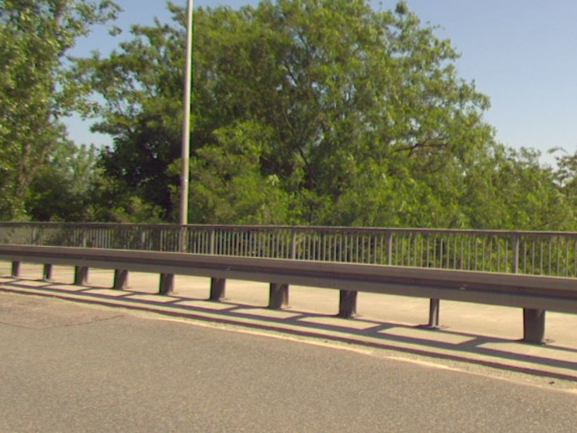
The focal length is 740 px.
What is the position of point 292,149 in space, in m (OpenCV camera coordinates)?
(0.16, -1.78, 20.36)

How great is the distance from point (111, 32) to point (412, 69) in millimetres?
9639

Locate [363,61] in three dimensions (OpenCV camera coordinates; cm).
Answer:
(224, -454, 2210)

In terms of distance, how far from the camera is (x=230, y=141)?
18.8 m

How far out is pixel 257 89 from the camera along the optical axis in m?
22.9

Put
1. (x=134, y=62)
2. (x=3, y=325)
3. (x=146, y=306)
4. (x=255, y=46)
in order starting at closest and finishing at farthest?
(x=3, y=325) → (x=146, y=306) → (x=255, y=46) → (x=134, y=62)

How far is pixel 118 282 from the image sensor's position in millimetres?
14510

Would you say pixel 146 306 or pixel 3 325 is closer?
pixel 3 325

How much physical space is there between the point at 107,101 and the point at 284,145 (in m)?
9.50

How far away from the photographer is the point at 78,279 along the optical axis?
15.5 m

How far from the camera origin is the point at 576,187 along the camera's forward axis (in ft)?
103

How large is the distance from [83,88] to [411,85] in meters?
10.00

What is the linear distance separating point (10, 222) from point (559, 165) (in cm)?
2647

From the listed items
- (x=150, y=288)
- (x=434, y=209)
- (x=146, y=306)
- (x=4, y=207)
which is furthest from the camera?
(x=4, y=207)

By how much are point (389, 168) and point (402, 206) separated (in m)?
3.11

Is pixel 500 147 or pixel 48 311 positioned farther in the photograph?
pixel 500 147

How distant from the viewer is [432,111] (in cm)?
2147

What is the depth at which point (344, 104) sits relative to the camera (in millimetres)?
19578

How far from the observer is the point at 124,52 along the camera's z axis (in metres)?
27.0

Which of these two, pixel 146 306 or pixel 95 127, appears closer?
pixel 146 306

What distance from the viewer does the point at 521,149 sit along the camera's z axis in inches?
888

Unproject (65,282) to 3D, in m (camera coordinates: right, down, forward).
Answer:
(-4.07, 1.18, 15.06)

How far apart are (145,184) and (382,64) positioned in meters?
8.77
